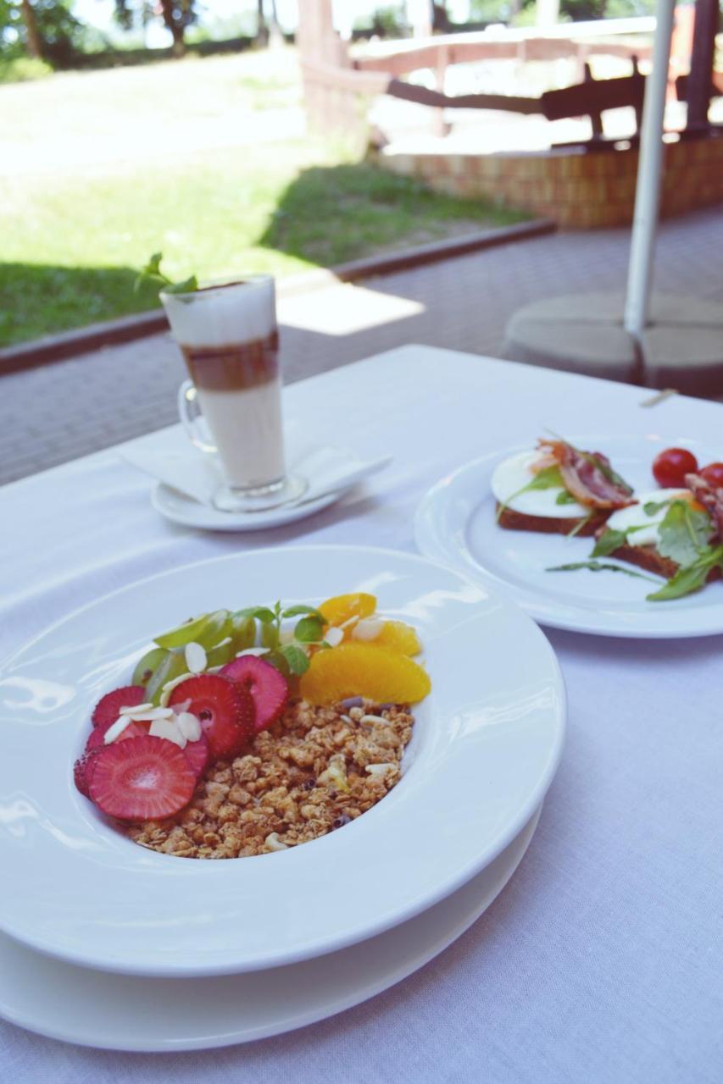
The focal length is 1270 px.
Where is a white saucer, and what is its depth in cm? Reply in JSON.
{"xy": [231, 521], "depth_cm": 82.5}
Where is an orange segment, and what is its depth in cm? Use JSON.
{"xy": [364, 676], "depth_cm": 62.9}
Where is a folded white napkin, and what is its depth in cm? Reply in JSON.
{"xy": [208, 474], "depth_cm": 89.8}
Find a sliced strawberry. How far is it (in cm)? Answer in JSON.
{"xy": [141, 779], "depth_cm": 57.5}
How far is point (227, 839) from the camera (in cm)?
56.0
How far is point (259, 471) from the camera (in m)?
0.869
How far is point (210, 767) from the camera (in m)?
0.597
